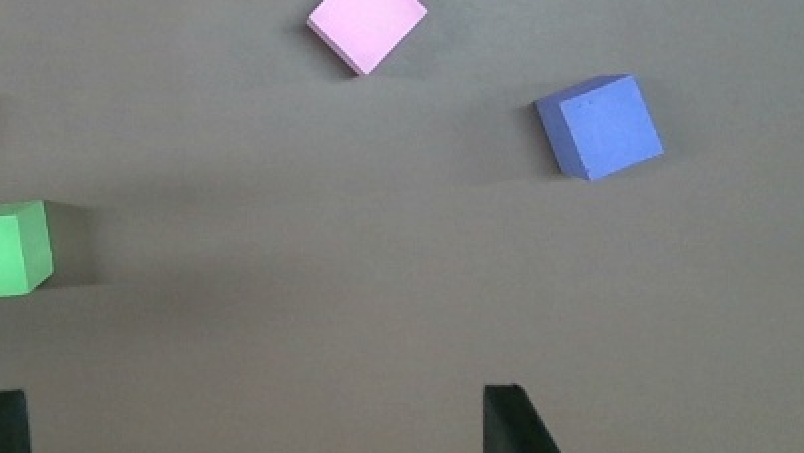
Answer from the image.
> For my lab report, what is the width of the purple block (inches)?
2.9 in
> The purple block is how far from the camera (inches)?
21.5 in
